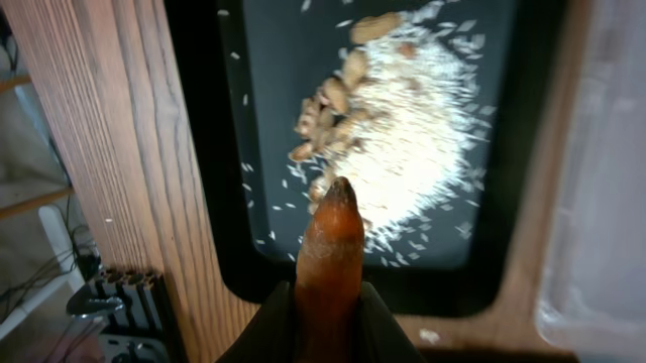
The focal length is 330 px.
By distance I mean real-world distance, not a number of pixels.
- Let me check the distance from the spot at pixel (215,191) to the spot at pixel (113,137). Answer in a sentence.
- Measured point to point, the spot at pixel (215,191) and the spot at pixel (113,137) are 0.09 m apart.
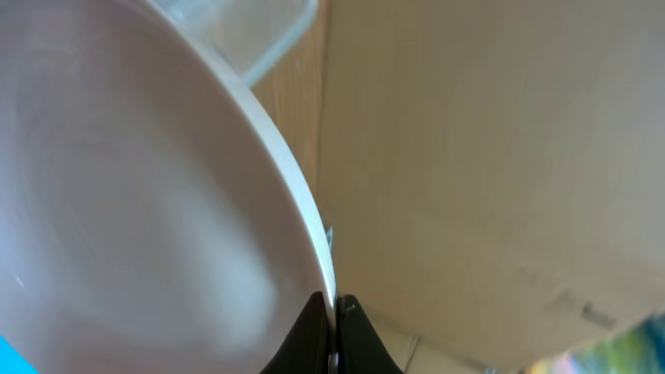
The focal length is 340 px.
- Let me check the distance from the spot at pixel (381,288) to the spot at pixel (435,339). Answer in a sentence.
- Measured point to point, the spot at pixel (381,288) and the spot at pixel (435,339) are 0.28 m apart.
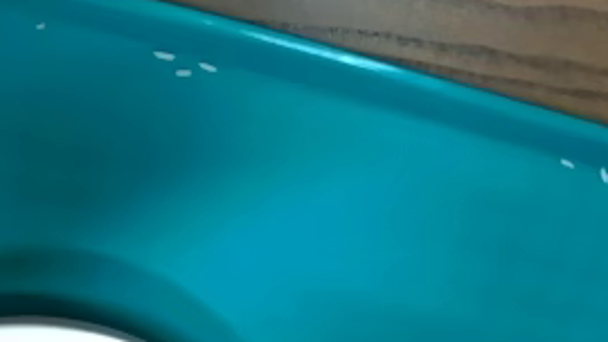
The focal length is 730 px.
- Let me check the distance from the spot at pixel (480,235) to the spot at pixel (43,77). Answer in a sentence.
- Measured point to point, the spot at pixel (480,235) and the spot at pixel (43,77) are 0.16 m apart.
